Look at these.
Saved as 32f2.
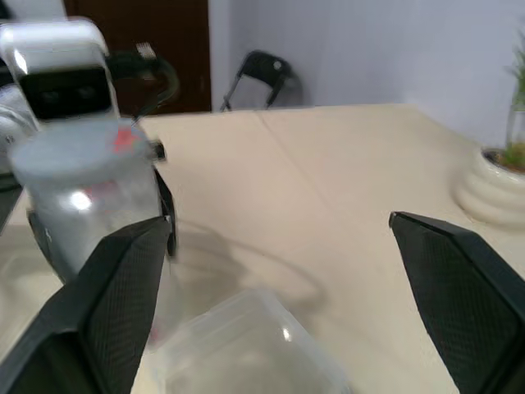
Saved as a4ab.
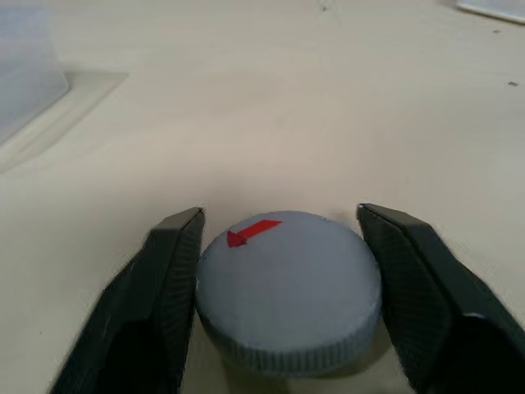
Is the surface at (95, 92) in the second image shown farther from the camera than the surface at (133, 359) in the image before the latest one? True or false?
True.

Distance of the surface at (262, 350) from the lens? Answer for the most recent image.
6.5 cm.

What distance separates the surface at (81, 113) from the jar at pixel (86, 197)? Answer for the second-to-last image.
7.7 cm.

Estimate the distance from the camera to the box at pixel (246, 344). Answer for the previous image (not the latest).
26.9 cm.

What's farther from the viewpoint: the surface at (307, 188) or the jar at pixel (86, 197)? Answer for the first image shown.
The surface at (307, 188).

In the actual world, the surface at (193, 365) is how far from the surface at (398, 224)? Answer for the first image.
22.0 cm.

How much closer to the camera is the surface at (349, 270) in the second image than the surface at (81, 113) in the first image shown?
9.5 cm.

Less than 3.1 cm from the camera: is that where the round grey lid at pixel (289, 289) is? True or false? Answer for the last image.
False.

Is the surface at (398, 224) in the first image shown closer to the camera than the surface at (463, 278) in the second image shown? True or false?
False.

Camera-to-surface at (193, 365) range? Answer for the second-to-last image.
25.4 cm.

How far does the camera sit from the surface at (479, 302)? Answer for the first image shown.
6.3 cm.

